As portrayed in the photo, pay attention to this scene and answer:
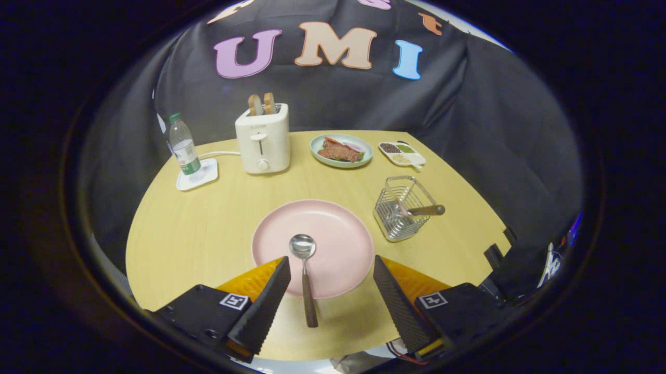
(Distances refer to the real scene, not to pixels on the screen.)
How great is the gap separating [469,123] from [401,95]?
439mm

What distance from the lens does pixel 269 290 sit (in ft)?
0.28

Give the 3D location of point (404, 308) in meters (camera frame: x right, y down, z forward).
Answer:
(0.037, 0.072, 0.066)

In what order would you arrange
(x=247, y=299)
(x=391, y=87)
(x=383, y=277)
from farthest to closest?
(x=391, y=87)
(x=383, y=277)
(x=247, y=299)

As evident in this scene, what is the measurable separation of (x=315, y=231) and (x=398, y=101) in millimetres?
805

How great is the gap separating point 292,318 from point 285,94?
0.82 meters

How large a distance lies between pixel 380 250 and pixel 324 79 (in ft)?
2.46

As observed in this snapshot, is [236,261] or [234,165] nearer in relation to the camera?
[236,261]

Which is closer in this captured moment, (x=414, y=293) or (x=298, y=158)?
(x=414, y=293)

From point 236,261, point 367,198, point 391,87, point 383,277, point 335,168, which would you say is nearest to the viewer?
point 383,277

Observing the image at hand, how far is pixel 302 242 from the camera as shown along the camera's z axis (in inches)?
10.85

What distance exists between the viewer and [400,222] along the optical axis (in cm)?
27.3

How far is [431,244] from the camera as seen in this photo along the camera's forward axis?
310 mm

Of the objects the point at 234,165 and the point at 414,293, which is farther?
the point at 234,165

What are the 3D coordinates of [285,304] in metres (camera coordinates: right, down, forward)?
(-0.077, 0.195, 0.199)

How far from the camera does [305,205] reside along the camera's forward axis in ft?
1.08

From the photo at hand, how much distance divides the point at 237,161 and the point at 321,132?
1.196ft

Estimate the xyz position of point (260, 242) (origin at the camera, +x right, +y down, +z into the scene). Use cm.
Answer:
(-13.0, 9.6, 26.0)

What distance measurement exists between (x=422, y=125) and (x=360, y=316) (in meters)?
1.02

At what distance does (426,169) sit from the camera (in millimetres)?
547

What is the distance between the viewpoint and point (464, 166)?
0.78 metres

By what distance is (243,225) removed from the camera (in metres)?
0.30

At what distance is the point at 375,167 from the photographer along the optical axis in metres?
0.51
